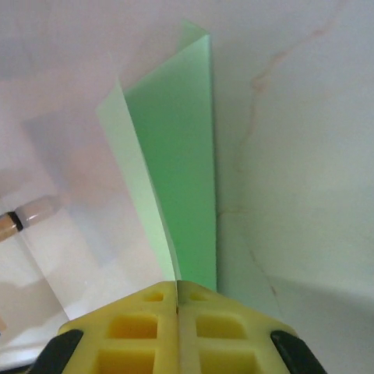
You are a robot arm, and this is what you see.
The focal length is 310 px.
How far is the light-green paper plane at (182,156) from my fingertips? 0.051m
